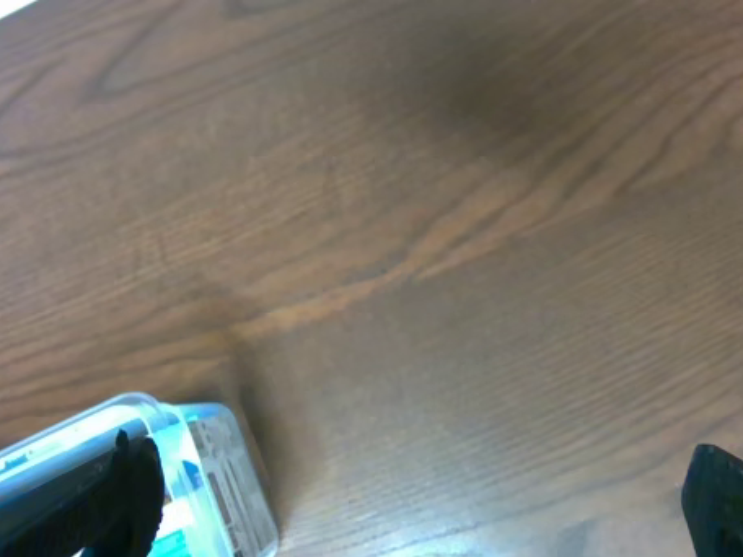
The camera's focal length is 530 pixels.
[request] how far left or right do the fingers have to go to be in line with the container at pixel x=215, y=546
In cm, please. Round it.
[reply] left 11 centimeters
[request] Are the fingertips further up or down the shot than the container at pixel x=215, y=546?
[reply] up
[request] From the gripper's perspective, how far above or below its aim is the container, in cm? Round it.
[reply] down 18 centimeters
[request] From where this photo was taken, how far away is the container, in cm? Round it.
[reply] 29 centimeters
